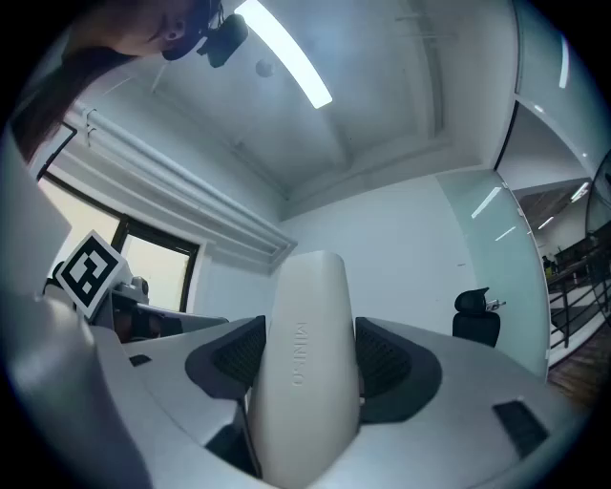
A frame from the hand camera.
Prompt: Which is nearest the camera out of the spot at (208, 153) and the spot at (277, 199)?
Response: The spot at (208, 153).

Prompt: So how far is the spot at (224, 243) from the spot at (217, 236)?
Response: Roughly 0.5 feet.

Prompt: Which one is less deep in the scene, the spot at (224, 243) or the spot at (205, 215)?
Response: The spot at (205, 215).

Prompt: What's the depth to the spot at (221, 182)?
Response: Roughly 6.4 feet.

